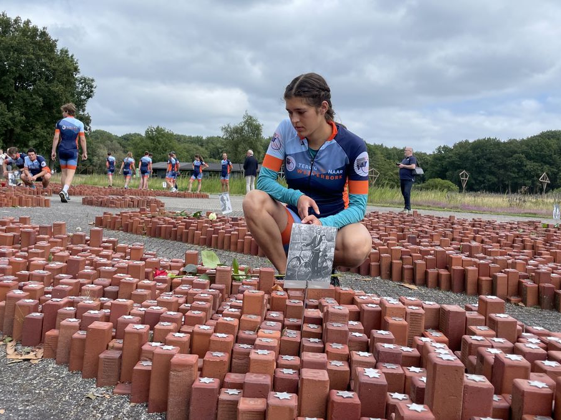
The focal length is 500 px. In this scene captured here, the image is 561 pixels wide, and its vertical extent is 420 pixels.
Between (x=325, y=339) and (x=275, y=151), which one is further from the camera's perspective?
(x=275, y=151)

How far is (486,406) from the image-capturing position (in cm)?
176

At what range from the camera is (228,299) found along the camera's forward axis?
3267 mm

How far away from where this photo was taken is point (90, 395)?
2.12m

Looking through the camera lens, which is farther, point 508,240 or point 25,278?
point 508,240

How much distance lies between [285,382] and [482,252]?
4428mm

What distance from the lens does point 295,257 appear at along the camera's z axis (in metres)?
2.65

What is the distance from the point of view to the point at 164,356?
2.08m

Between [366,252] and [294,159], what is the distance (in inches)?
34.0

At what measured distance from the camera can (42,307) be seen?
2794 mm

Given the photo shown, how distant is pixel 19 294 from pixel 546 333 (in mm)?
2865

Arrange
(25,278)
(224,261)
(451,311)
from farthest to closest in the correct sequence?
(224,261) > (25,278) > (451,311)

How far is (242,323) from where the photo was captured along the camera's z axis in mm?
2540

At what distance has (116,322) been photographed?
257 cm

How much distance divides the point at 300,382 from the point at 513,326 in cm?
124

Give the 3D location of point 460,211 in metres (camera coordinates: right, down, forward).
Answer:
(6.63, 0.05, 18.37)

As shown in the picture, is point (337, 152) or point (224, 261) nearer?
point (337, 152)

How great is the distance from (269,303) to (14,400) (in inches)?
58.0

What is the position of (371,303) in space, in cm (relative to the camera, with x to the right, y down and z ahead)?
(52, 53, 282)

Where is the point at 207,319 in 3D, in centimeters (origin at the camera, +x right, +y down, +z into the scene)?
(-40, 60, 274)

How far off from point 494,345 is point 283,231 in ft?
6.05

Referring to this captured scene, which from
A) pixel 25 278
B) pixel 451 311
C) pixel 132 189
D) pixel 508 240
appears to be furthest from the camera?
pixel 132 189

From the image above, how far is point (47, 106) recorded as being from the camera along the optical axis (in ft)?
130
